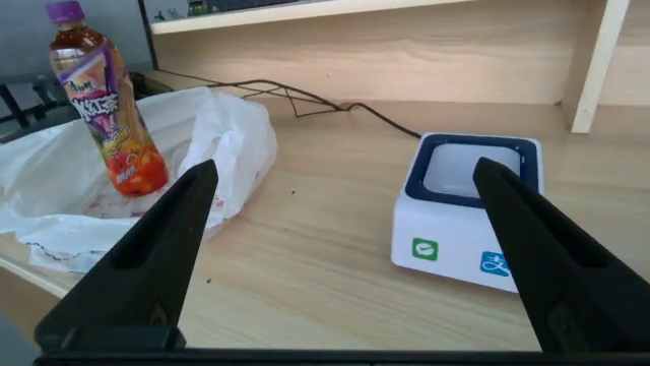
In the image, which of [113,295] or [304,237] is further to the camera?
[304,237]

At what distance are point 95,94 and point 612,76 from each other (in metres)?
0.616

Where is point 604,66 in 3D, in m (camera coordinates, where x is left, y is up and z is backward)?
(-0.322, 0.135, -0.372)

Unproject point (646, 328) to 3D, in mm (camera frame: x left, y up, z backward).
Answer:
(-59, -26, -60)

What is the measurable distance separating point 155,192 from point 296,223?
209mm

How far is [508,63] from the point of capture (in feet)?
1.560

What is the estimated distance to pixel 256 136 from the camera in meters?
0.371

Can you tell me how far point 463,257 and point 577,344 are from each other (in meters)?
0.163

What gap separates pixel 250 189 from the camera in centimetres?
33.4

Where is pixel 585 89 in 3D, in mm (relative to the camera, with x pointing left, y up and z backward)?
(-311, 112, -386)

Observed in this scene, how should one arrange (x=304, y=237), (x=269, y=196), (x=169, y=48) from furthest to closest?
(x=169, y=48) > (x=269, y=196) > (x=304, y=237)

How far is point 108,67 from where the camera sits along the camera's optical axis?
351mm

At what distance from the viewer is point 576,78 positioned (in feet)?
1.353

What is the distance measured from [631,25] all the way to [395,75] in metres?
0.295

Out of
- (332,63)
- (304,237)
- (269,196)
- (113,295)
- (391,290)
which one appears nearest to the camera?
(113,295)

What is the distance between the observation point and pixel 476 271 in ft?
0.741

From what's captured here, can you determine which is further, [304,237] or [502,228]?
[304,237]

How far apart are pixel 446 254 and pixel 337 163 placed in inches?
8.37

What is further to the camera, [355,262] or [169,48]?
[169,48]

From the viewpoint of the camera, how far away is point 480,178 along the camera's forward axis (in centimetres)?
11.2

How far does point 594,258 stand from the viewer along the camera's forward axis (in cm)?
7.6

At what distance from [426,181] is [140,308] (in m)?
0.215

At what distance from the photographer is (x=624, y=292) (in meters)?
0.067
